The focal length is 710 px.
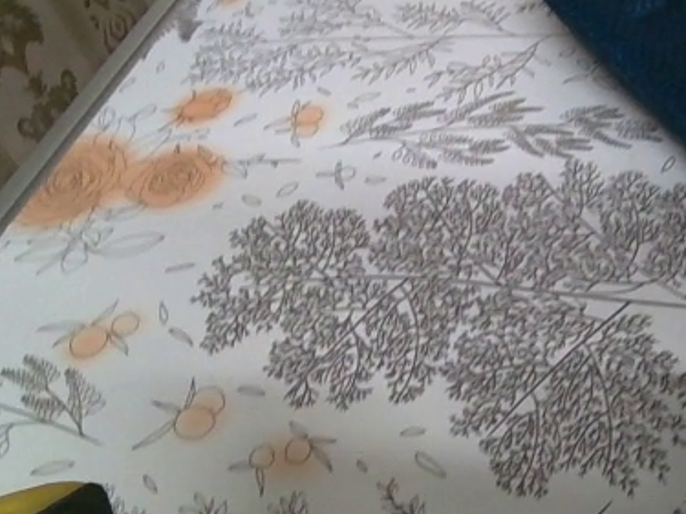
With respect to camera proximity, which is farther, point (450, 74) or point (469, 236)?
point (450, 74)

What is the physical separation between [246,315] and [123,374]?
3.7cm

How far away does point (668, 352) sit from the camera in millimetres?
169

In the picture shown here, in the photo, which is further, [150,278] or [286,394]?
[150,278]

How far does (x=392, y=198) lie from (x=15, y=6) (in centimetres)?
23.2

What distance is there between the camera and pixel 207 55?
1.005ft

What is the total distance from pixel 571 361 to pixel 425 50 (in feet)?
0.49

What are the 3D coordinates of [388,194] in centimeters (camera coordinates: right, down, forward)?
(1.5, -2.0, 22.8)

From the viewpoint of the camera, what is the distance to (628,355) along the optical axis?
17.1 cm

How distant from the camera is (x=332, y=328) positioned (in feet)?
0.66

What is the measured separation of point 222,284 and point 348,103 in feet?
0.28

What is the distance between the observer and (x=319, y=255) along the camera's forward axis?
0.22 meters

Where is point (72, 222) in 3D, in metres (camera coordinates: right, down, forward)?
(-0.091, -0.012, 0.256)

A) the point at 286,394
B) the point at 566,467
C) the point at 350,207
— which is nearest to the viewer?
the point at 566,467

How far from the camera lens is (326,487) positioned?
0.17 metres

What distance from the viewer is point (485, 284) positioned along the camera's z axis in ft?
0.64

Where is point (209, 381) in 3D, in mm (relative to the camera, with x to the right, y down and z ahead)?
(-35, 33, 199)

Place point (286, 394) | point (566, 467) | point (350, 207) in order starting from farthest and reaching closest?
1. point (350, 207)
2. point (286, 394)
3. point (566, 467)

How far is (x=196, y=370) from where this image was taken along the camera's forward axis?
0.664 ft

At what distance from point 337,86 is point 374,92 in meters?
0.02

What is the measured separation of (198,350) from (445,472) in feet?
0.26

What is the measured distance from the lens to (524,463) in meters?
0.16
